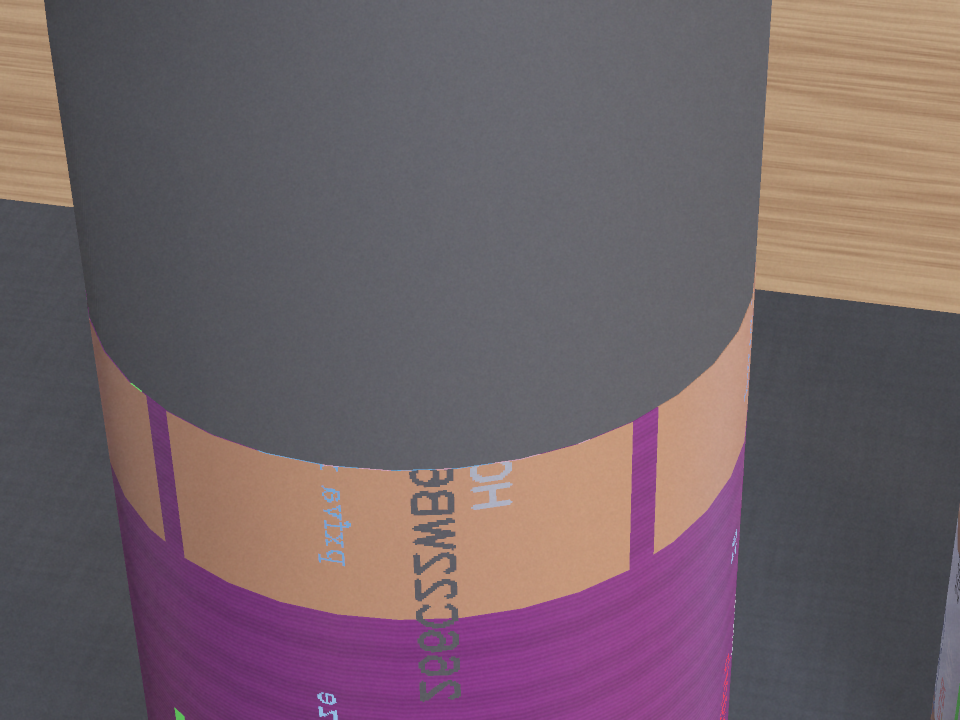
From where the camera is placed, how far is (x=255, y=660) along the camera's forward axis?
263mm

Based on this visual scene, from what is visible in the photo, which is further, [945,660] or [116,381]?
[945,660]

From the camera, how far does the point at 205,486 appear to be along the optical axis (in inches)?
9.86

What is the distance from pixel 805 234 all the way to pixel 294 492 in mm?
1581

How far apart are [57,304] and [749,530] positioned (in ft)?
0.54

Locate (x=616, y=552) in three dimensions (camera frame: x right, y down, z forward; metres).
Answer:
(0.015, 0.021, 0.255)

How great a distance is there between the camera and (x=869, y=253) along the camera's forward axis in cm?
177.7

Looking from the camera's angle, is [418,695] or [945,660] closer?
[418,695]

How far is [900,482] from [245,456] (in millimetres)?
250

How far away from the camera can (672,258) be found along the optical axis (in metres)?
0.24

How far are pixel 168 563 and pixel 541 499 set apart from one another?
1.83 inches

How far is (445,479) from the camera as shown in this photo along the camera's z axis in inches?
9.47

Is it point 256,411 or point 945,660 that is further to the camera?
point 945,660

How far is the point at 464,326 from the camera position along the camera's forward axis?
0.752 feet

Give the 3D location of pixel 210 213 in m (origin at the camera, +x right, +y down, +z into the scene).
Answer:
(-0.026, -0.014, 0.227)

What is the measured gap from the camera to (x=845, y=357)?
502 mm

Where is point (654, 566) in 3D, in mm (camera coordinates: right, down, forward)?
(19, 23, 261)

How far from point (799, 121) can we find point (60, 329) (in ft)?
4.82

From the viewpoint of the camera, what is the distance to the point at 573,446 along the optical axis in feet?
0.80

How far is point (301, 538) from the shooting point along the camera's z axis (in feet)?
0.81

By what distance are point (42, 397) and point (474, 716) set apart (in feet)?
0.83
